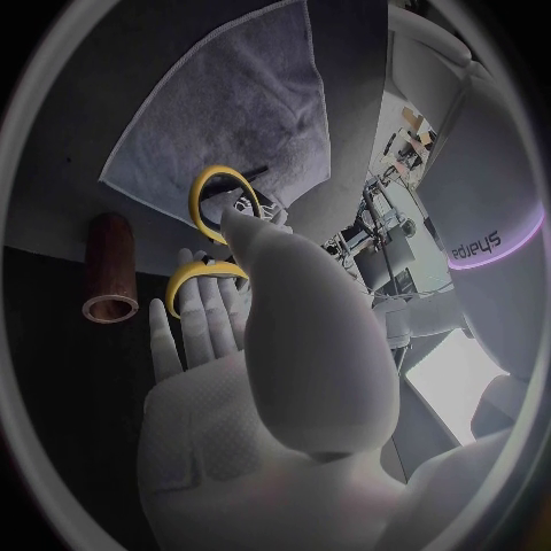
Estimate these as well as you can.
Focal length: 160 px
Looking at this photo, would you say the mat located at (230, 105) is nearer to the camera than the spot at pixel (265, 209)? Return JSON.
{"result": true}
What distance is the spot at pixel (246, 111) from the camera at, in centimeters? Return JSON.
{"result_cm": 15.8}
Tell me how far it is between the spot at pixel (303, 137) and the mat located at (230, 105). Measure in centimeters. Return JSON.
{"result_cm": 13.8}
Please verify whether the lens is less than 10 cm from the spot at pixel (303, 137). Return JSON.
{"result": false}
